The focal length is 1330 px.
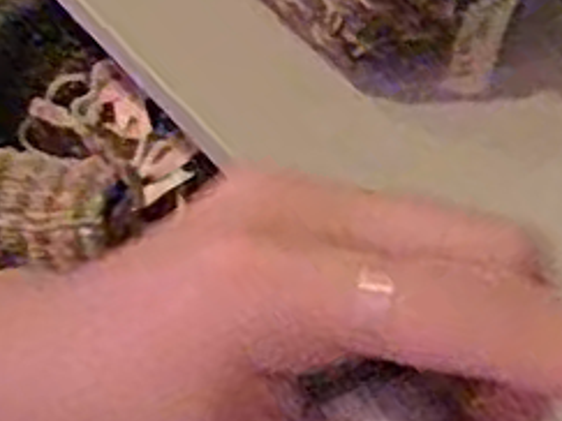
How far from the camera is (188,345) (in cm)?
24.2

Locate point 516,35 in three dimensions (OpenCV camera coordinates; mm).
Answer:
(107, -80, 609)

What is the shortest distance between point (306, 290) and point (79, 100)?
611mm

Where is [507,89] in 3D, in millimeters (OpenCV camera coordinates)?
(101, -54, 597)

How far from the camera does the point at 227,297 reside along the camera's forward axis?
0.775 ft

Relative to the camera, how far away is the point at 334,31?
22.17 inches

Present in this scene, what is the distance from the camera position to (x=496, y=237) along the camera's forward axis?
0.24 metres

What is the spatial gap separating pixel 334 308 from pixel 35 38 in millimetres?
651

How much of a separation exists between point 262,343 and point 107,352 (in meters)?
0.04

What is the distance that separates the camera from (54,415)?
261mm

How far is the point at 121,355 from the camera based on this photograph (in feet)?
0.83

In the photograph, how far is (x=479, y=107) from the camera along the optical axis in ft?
1.96

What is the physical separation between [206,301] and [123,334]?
0.074 feet

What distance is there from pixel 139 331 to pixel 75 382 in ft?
0.07

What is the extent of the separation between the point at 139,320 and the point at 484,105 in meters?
0.37

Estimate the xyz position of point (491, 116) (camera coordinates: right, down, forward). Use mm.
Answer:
(93, -42, 595)

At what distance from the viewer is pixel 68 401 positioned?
259 mm

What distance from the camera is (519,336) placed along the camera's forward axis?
22.1cm
